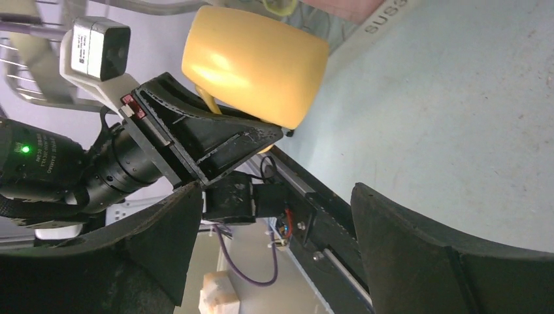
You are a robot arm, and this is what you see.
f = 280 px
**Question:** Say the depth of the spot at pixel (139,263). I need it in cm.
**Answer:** Looks like 8.1cm.

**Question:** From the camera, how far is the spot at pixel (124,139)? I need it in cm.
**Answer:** 24.6cm, roughly.

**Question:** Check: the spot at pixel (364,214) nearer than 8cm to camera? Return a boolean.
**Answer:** False

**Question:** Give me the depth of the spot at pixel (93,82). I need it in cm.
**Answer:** Estimated at 21.3cm.

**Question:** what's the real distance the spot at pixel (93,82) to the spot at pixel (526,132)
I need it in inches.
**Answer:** Estimated: 13.1in.

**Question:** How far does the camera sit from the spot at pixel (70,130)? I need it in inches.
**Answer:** The camera is 23.8in from the spot at pixel (70,130).

